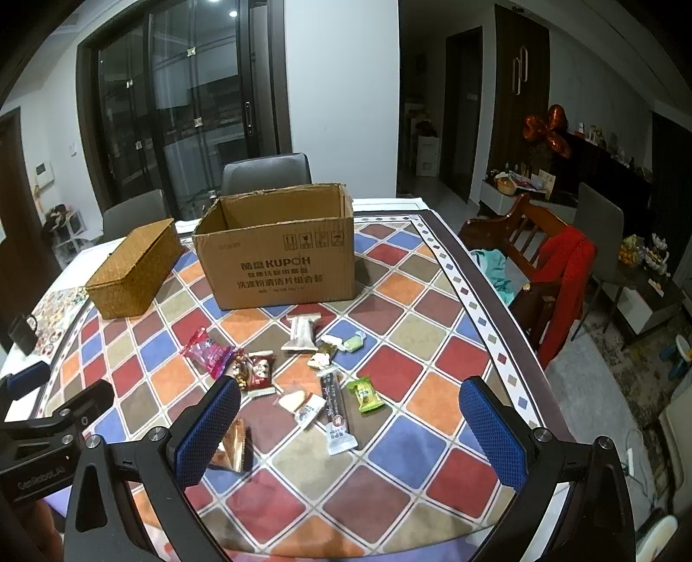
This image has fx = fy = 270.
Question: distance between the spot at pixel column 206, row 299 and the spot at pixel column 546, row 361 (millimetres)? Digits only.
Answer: 875

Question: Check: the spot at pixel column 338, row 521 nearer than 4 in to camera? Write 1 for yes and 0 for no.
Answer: 0

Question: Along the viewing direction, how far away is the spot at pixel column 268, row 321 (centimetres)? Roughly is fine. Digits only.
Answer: 40

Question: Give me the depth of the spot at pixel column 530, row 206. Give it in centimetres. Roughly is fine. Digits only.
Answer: 68

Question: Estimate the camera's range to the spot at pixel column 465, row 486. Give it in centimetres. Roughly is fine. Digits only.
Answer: 21

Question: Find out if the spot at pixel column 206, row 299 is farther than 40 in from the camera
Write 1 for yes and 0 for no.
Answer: 0

